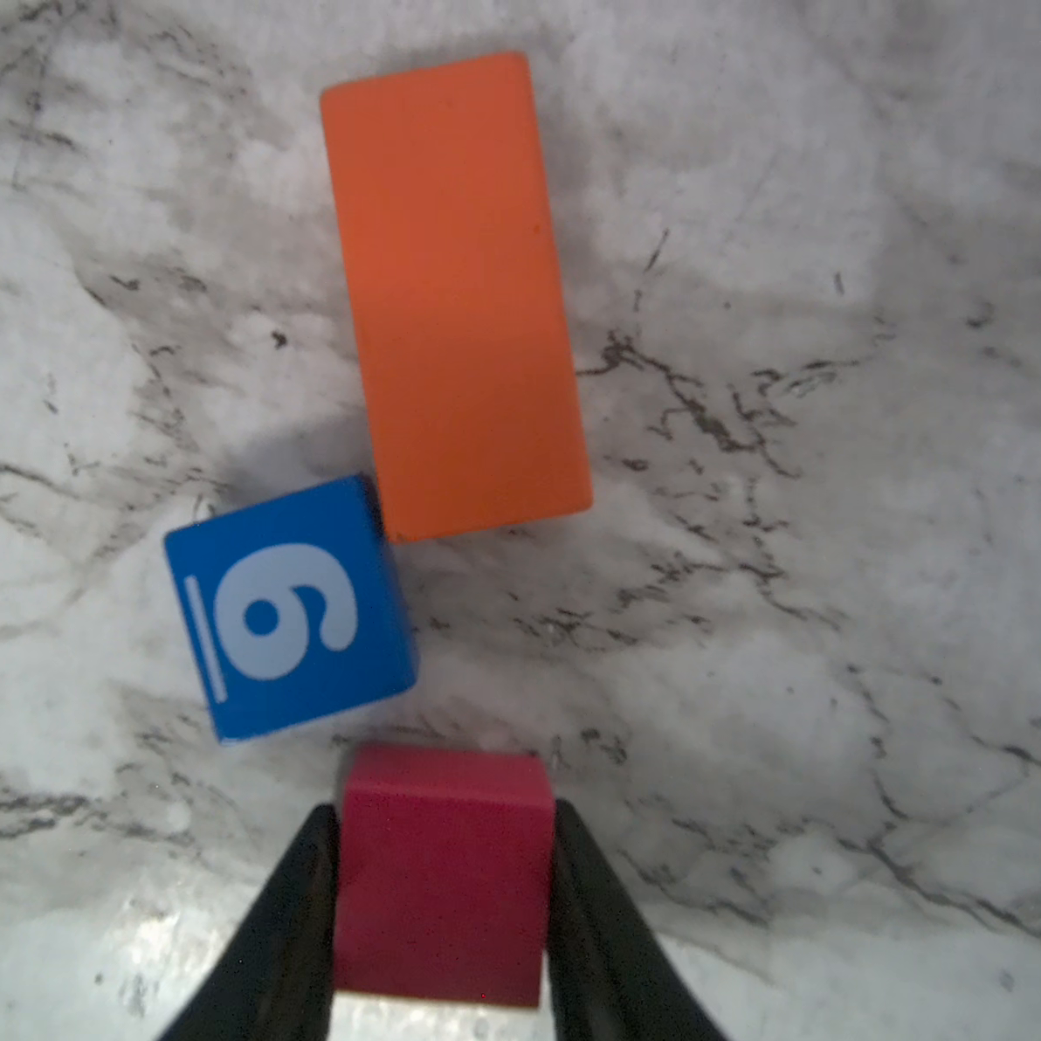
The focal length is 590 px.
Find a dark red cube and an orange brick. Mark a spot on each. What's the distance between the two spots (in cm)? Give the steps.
Dark red cube: at (445, 835), depth ≈ 8.3 cm
Orange brick: at (434, 147), depth ≈ 8.1 cm
Offset in the image plane ≈ 9.0 cm
Depth offset = 8.3 - 8.1 = 0.2 cm
Distance = √(offset in the image plane² + depth offset²) = √(9.0² + 0.2²) = 9.0 cm
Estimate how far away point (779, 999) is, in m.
0.097
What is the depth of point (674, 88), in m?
0.094
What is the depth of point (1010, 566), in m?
0.094
